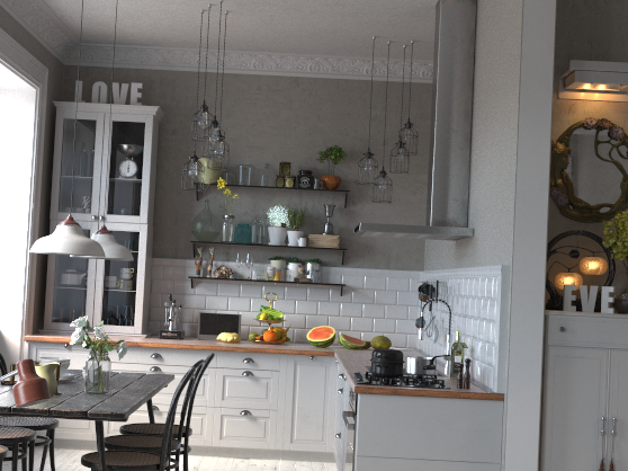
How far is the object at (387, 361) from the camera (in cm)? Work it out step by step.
Edge pixels: (370, 363), (404, 363)
Actual size ≈ 18.1 cm
Apparent size = 404 − 370 = 34 px
Focal length ≈ 1000 px
Depth = focal length × actual size ÷ apparent size = 1000 × 18.1 ÷ 34 = 532.4 cm
